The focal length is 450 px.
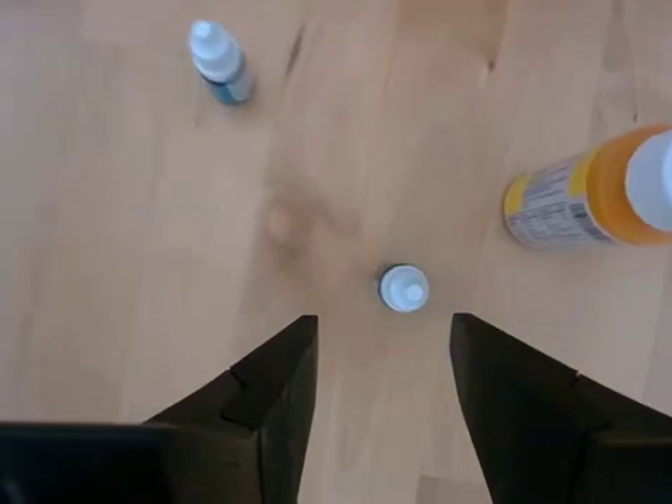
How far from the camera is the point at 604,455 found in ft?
0.180

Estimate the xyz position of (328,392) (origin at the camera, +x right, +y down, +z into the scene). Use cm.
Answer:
(-0.4, 6.4, 20.5)

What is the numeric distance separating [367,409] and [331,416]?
17 mm

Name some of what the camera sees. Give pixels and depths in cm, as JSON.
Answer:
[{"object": "yellow-capped bottle", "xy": [627, 185], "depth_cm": 12.7}, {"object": "white-capped bottle", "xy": [403, 289], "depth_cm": 17.1}]

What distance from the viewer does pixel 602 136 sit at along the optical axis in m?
0.211

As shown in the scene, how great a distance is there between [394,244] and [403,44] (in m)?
0.092

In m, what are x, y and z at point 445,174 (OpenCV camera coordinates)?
(0.050, -0.035, 0.208)

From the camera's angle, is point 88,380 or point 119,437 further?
point 88,380

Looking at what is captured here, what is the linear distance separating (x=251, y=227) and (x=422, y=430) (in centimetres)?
12.1

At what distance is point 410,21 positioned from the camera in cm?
20.8

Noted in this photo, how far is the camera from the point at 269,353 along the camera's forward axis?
8.3 cm

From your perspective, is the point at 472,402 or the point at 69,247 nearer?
the point at 472,402

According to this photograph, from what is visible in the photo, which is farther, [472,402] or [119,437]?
[472,402]

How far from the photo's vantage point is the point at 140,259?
20.2 centimetres

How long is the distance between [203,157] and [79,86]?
6.5 cm

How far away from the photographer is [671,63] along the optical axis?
8.38 inches

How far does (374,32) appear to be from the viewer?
20.7cm

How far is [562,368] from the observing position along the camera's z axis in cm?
7.6
